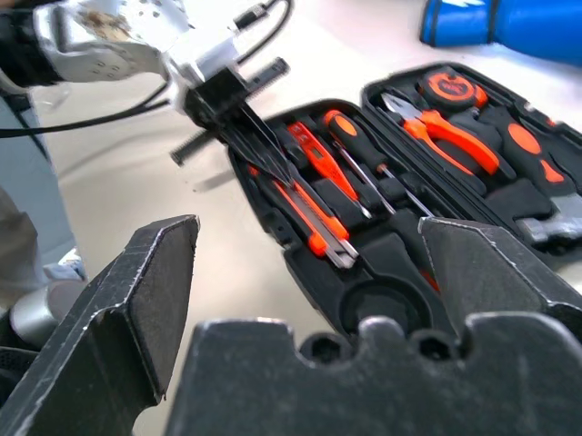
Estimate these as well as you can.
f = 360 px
In camera coordinates, point (553, 284) has a depth of 6.0 centimetres.
The vector from point (357, 295) to point (146, 250) has a length of 19.1 centimetres.
Along the camera's viewing axis, point (109, 186) is 32.9 centimetres out.
Looking at point (146, 250) and point (556, 89), what sits nearer the lens is point (146, 250).
